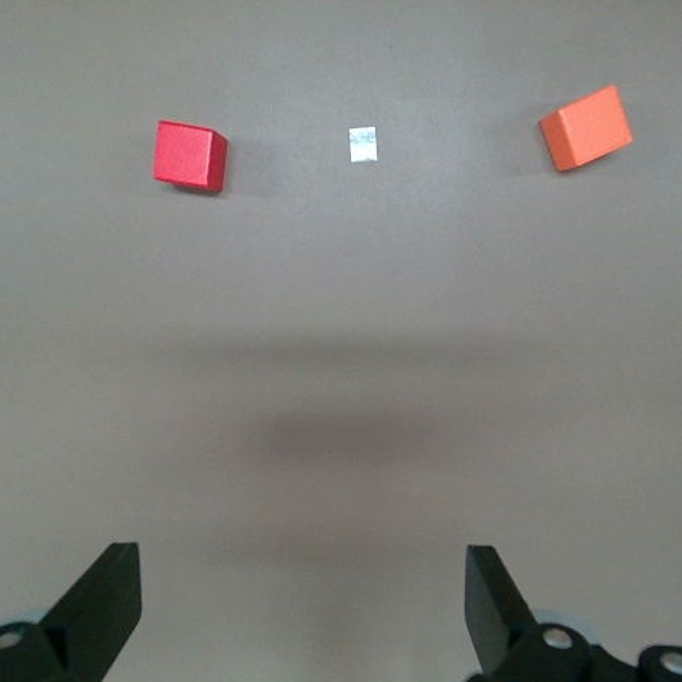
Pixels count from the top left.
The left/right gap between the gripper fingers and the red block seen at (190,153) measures 119mm to the left.
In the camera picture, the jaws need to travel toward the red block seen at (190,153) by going up.
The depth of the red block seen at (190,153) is 476mm.
